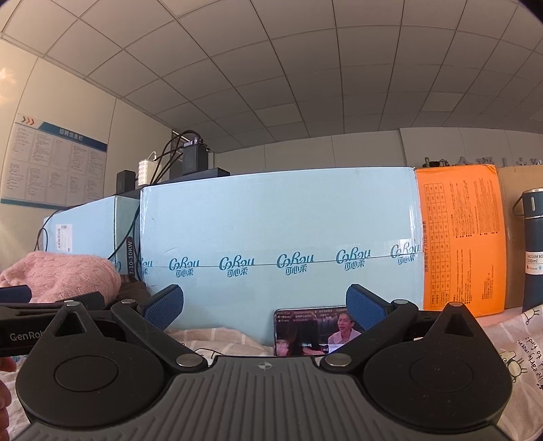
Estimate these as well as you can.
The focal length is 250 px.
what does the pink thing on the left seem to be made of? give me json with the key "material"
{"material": "soft fabric"}
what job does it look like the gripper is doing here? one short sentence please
it seems to be handling clothes or other fabric items.
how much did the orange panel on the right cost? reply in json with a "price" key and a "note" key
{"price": null, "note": "can't tell the price from a photo"}
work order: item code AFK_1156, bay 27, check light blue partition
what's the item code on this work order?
it's AFK_1156
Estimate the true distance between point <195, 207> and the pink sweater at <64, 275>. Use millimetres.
228 millimeters
